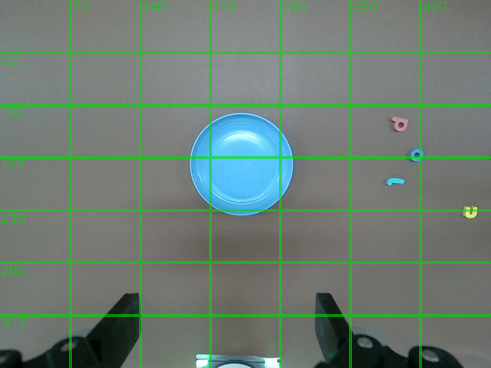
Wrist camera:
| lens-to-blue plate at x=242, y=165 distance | 58.8 cm |
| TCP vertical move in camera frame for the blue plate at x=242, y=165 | up |
